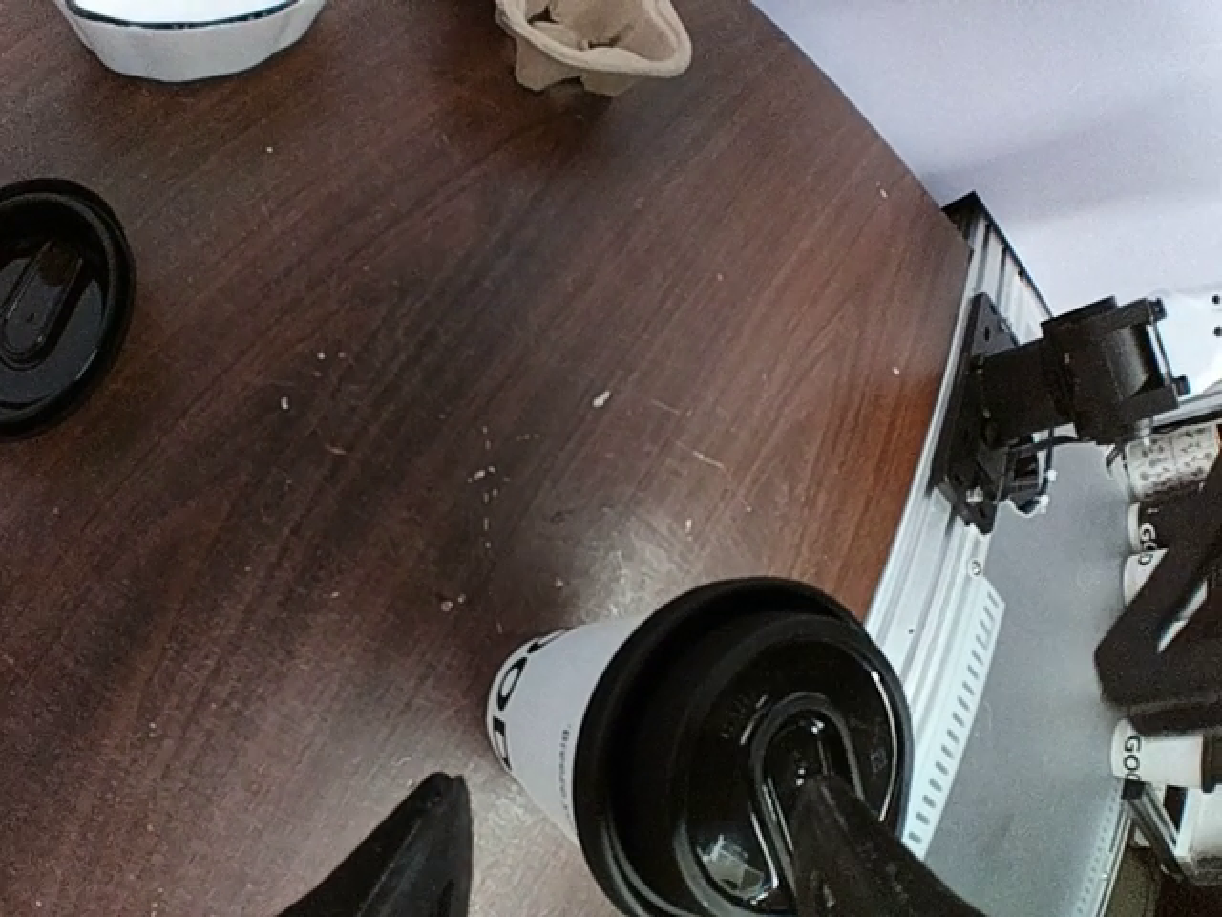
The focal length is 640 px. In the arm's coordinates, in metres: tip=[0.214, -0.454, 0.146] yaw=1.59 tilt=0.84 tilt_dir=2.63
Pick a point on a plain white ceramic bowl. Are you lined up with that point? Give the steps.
Plain white ceramic bowl: at (155, 39)
Going straight down, the gripper lands at: (574, 784)
Offset right in the picture ≈ -0.153 m
Offset up in the picture ≈ 0.221 m
Picture right, in the arm's axes = (cos(yaw), sin(yaw)) = (cos(1.59), sin(1.59)) = (-0.019, 1.000)
Picture up, in the arm's axes = (-sin(yaw), cos(yaw)) = (-1.000, -0.019)
Move = offset right × picture right + offset up × picture up = -0.153 × (-0.019, 1.000) + 0.221 × (-1.000, -0.019) = (-0.218, -0.157) m
Goal = tip + move = (0.214, -0.454) + (-0.218, -0.157) = (-0.004, -0.611) m
Length of the move = √((-0.218)² + (-0.157)²) = 0.269 m
Lined up (within 0.02 m)? 0.269 ≥ 0.02, so no
